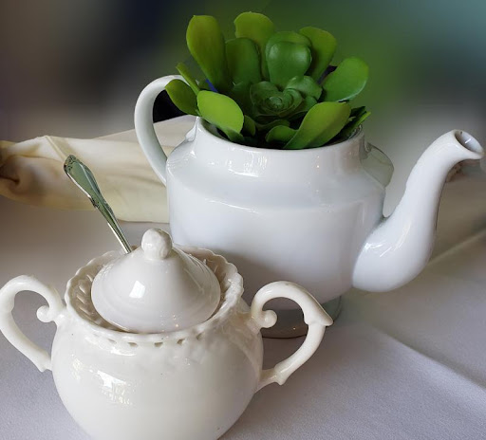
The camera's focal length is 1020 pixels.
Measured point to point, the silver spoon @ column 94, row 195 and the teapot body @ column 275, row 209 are 11.3 centimeters apart.
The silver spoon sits 62.4 centimeters from the camera.
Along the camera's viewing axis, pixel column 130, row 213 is 80.7 centimeters out.
